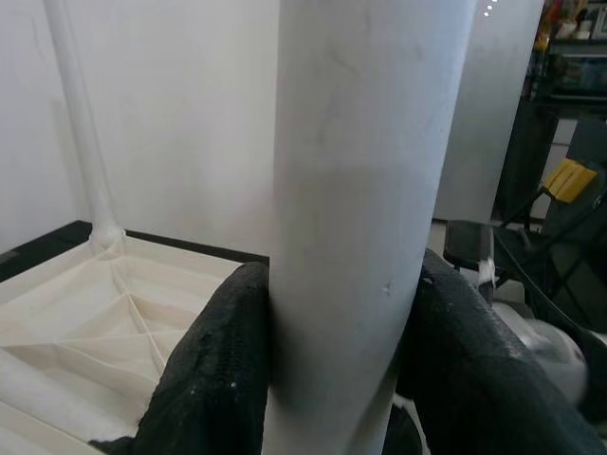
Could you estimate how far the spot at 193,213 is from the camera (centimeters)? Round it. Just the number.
85
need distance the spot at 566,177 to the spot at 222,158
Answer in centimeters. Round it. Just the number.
101
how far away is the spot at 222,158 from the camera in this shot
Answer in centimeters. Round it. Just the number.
80
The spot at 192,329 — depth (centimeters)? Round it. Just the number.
7
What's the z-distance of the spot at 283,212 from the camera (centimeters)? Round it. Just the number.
7
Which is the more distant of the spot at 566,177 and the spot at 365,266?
spot at 566,177
